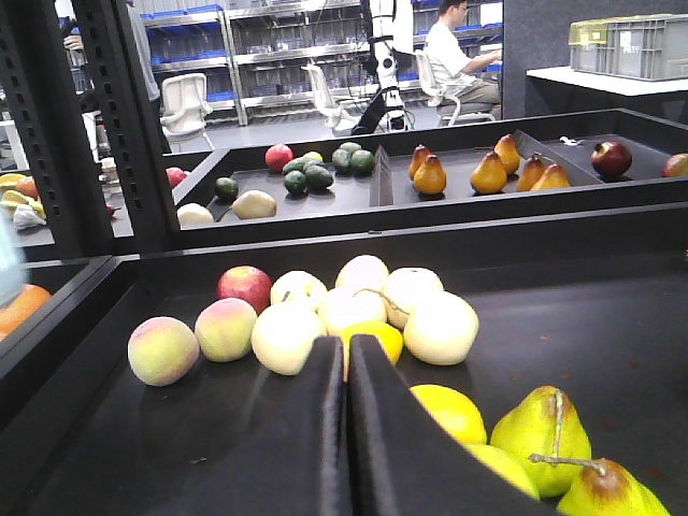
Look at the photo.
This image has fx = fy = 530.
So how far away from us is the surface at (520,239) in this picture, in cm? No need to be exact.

82

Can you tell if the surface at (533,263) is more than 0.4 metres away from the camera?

yes

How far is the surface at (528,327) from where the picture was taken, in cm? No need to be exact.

66

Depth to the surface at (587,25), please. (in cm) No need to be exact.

241

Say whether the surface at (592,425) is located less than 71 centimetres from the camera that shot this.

yes

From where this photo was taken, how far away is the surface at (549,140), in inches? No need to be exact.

61

